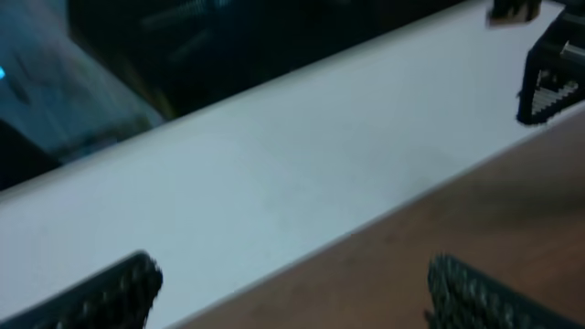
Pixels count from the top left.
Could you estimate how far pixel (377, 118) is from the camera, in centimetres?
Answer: 67.1 centimetres
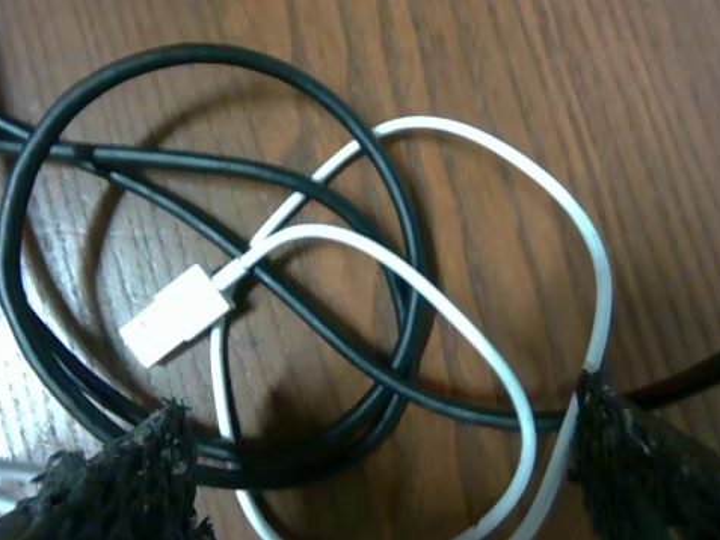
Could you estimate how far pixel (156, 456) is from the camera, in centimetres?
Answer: 8.2 centimetres
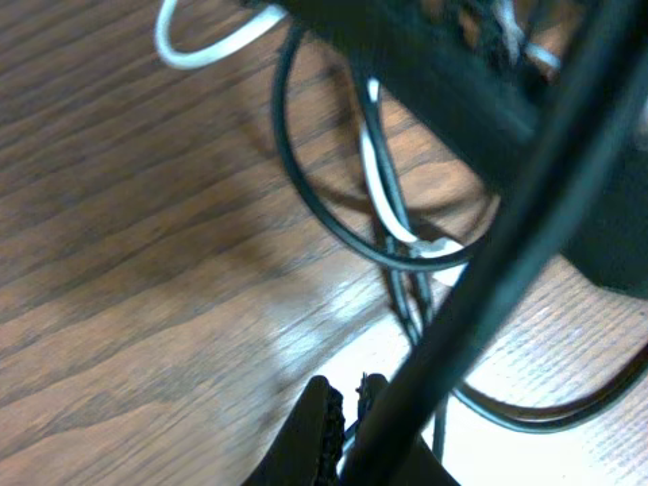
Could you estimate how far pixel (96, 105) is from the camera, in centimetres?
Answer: 13.8 centimetres
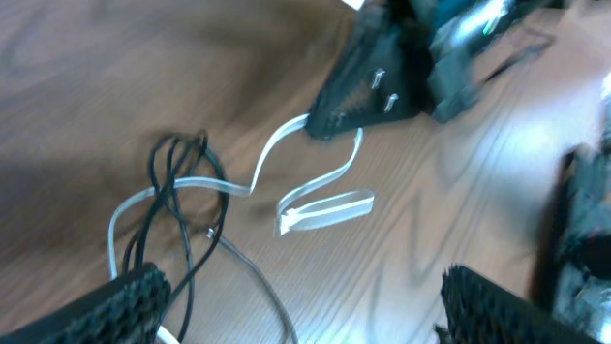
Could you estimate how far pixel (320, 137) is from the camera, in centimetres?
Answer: 23.0 centimetres
